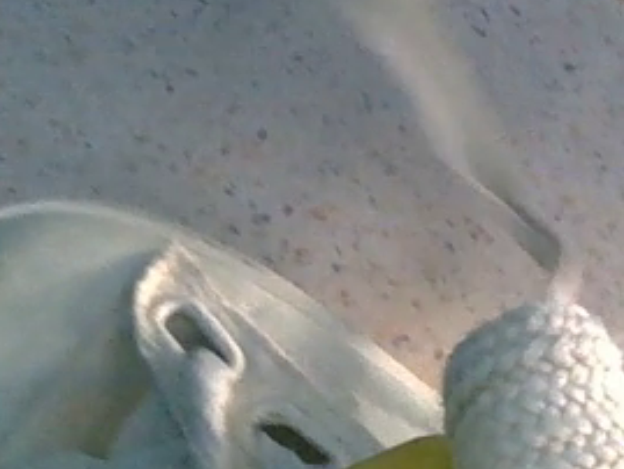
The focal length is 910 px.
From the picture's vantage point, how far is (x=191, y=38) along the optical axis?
0.943 feet

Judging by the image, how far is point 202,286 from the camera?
19.2cm

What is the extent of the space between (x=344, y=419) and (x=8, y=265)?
7.6 centimetres

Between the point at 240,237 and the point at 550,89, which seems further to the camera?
the point at 550,89

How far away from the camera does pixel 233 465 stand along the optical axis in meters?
0.160

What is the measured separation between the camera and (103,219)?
20.3 cm

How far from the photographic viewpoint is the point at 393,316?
0.243 meters

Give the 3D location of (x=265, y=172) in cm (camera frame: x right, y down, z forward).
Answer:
(-1.3, -1.8, 26.4)

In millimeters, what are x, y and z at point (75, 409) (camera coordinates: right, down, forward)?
(-44, 33, 181)

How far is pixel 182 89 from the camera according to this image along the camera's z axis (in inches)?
10.95

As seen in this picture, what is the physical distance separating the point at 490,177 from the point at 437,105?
0.100ft

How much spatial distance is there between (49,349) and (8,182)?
0.300 ft

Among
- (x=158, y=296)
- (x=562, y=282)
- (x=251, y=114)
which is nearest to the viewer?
(x=158, y=296)

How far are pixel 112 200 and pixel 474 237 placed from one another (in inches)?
3.97

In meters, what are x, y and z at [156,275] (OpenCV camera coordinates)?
(-0.031, 0.008, 0.191)

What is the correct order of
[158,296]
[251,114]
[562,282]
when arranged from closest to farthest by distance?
[158,296] < [562,282] < [251,114]

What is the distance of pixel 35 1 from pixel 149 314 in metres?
0.150

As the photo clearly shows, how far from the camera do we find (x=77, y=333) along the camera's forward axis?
0.612 ft

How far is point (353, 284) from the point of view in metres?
0.248

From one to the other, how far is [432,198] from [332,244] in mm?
32

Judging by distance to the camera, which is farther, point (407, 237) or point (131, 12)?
point (131, 12)

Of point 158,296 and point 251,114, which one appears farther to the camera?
point 251,114

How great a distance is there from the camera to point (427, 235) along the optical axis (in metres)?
0.255
